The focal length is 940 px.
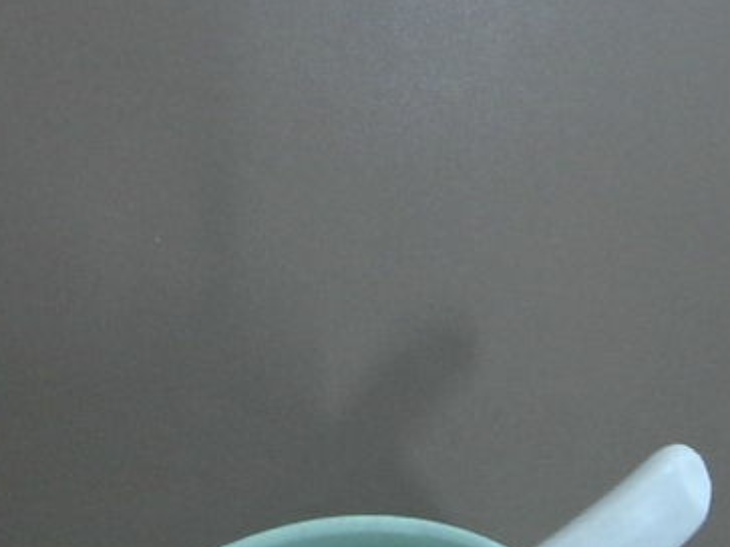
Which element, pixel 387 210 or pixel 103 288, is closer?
pixel 103 288

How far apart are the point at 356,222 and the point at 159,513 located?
85 mm

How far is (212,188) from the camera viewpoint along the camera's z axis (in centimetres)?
23.7

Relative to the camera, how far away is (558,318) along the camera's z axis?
253 millimetres

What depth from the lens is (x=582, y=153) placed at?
264 mm

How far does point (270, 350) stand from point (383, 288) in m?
0.033

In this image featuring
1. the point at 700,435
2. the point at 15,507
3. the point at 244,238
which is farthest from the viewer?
the point at 700,435

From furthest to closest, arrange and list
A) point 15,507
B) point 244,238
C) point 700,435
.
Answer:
1. point 700,435
2. point 244,238
3. point 15,507

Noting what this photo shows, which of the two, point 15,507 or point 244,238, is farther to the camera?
point 244,238

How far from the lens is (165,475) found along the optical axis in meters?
0.222

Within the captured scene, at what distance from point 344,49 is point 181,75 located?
4.3cm

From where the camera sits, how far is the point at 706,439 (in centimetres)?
25.7

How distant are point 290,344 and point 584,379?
81 millimetres

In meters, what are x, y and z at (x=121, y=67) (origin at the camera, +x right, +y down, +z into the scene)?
(-0.059, -0.050, 0.237)

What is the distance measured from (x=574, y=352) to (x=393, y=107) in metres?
0.083

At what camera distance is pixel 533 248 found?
0.255 meters

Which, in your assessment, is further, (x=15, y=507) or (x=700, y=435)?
(x=700, y=435)

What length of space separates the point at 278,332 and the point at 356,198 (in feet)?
0.134

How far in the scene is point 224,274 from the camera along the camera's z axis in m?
0.234

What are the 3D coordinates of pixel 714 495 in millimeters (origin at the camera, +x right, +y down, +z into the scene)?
(98, 63, 255)

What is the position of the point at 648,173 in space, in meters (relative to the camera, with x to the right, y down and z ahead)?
(0.083, -0.029, 0.268)

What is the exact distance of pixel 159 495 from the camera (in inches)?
8.70

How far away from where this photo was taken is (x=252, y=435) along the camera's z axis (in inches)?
8.99
